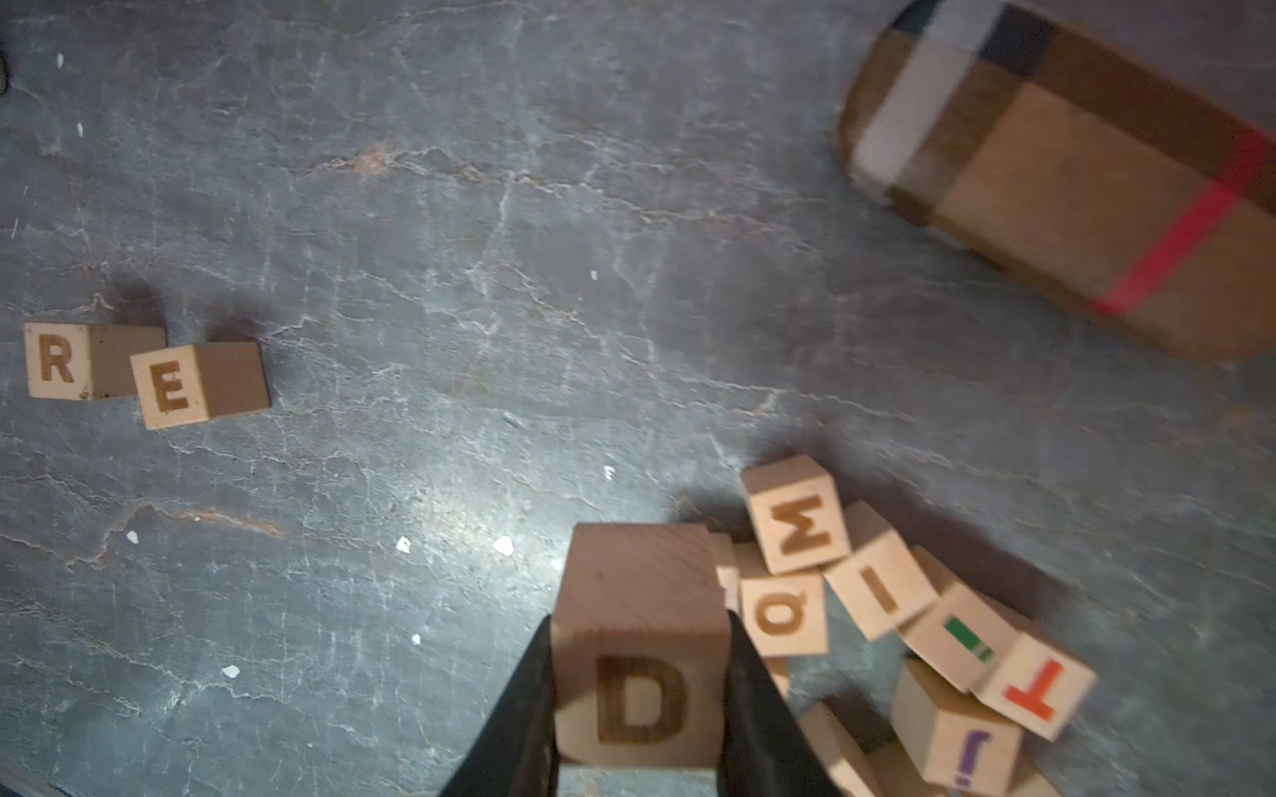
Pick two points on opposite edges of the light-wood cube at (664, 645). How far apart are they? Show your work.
Actual size: about 3.3 cm
Opposite edges: (551, 645), (729, 645)
Size in the image = 729 - 551 = 178 px
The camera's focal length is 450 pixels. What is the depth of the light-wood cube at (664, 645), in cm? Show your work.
Distance from the camera = focal length * actual size / size in the image = 450 * 3.3 / 178 = 8.3 cm
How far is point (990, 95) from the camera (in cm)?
14.0
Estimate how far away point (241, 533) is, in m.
0.222
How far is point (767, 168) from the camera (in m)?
0.183
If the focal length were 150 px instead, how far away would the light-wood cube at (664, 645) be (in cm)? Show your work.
Distance from the camera = focal length * actual size / size in the image = 150 * 3.3 / 178 = 2.8 cm
